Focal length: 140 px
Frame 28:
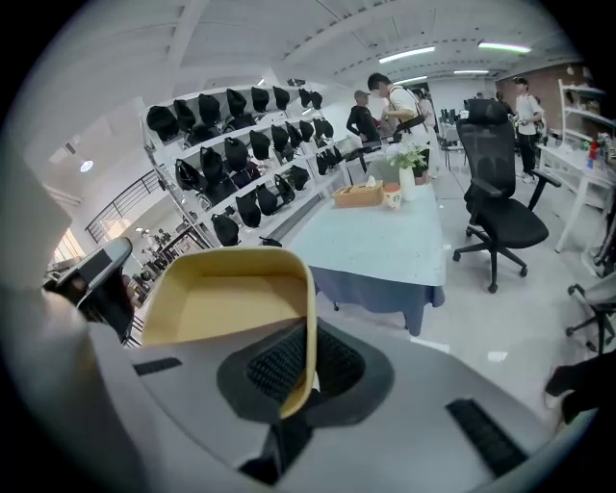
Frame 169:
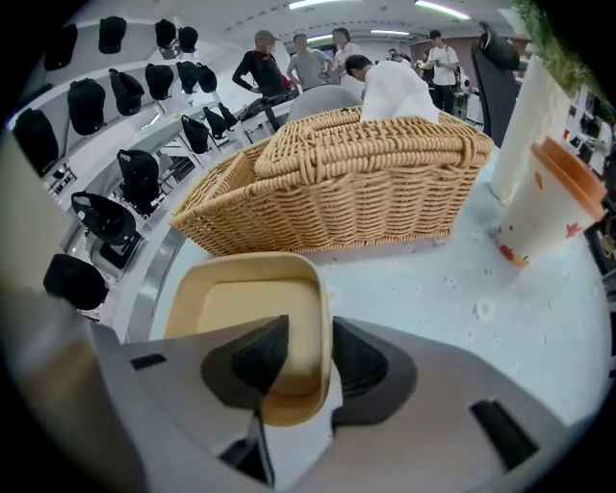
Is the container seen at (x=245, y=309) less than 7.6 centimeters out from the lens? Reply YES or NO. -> NO
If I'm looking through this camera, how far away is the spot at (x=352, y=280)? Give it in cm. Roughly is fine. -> 13 centimeters
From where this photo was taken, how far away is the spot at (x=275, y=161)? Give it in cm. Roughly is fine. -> 9 centimeters
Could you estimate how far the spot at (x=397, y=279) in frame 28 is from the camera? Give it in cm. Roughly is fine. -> 41 centimeters
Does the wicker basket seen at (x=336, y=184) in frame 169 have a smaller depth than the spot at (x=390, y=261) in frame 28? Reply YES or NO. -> YES
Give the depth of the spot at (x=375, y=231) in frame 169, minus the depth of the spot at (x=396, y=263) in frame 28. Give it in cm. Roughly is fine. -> -32 centimeters
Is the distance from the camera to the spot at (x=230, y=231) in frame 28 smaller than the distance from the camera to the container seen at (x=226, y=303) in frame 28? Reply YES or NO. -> NO
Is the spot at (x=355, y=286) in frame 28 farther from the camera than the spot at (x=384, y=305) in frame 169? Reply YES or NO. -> YES
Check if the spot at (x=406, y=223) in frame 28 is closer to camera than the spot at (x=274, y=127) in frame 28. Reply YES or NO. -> YES
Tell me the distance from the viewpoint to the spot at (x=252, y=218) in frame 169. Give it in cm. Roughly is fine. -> 12 centimeters
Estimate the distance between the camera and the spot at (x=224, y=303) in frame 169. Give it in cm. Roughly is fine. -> 14 centimeters
